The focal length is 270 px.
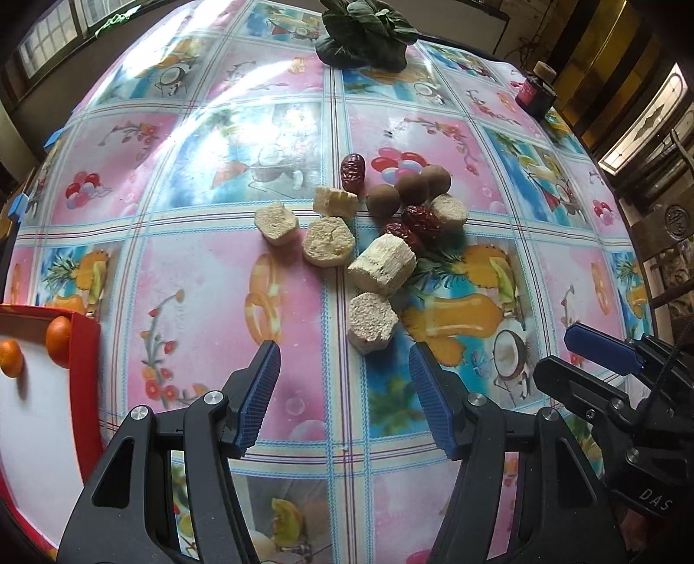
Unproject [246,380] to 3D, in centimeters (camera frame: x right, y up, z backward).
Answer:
(-3.4, -3.4, -8.6)

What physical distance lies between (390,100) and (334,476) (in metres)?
0.31

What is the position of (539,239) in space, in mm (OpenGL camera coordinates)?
(168, 38, -183)

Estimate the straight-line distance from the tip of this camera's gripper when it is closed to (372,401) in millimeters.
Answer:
32

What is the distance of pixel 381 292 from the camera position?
13.6 centimetres

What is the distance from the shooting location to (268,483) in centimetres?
11.0

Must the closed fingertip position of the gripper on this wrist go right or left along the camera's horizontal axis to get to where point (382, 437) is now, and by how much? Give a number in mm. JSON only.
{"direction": "right", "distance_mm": 21}

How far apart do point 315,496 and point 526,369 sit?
0.15 meters

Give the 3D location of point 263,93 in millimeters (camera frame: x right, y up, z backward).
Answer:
(-82, 193, -214)

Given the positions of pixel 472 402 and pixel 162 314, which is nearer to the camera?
pixel 472 402

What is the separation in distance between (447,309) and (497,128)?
242 millimetres

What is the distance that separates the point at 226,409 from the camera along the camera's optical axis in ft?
0.23

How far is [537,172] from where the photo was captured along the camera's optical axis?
218mm

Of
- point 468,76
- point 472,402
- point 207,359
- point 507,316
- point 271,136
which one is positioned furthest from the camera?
point 468,76

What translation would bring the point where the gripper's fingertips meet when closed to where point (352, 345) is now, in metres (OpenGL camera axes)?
(0.005, 0.001, -0.011)

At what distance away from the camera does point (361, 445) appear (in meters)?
0.12

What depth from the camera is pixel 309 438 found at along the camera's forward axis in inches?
4.79

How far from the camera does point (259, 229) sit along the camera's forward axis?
148 millimetres

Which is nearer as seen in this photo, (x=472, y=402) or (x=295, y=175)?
(x=472, y=402)

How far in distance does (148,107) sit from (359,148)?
0.23 meters

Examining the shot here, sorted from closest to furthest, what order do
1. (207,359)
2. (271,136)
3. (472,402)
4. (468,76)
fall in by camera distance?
(472,402), (207,359), (271,136), (468,76)

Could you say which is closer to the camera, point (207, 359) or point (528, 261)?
point (207, 359)

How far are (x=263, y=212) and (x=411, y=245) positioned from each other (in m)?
0.09

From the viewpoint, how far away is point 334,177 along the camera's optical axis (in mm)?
178

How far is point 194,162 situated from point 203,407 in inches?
7.52

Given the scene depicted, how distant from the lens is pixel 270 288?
0.15 m

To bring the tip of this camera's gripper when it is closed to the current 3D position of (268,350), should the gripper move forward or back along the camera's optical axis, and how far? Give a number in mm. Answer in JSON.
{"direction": "back", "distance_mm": 23}
